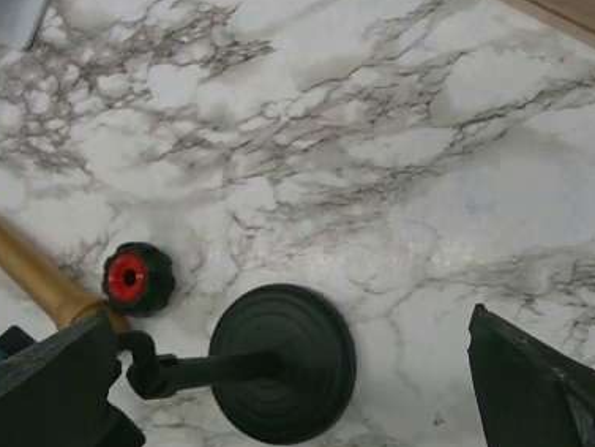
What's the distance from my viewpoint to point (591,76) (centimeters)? 38.3
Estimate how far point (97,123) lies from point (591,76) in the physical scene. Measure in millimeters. 409
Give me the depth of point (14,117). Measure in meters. 0.621
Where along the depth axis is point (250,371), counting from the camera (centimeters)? 39.3
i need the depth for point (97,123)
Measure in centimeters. 56.8
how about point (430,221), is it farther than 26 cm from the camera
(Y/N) Y
